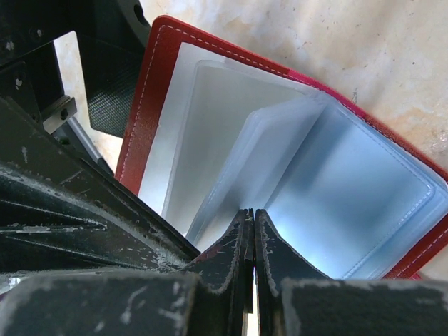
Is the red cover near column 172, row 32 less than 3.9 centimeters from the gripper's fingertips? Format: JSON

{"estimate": false}

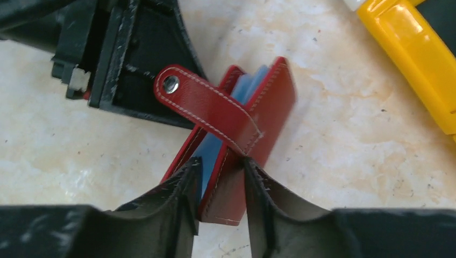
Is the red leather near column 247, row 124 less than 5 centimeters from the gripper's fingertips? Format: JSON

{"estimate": true}

